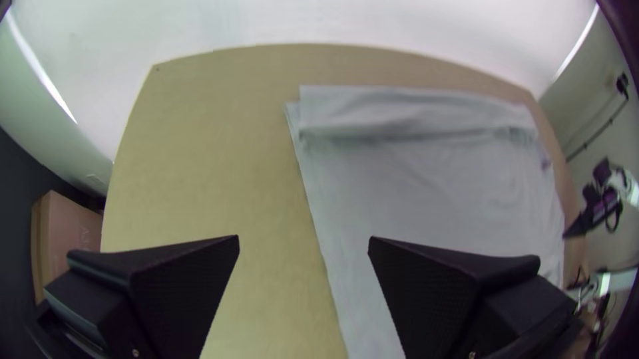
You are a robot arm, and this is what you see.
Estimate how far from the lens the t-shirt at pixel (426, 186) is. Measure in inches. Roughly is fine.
12

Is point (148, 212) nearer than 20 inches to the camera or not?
Yes.

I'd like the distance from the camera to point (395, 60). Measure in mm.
420

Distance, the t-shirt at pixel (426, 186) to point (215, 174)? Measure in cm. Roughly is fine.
29

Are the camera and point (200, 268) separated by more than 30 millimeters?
Yes.

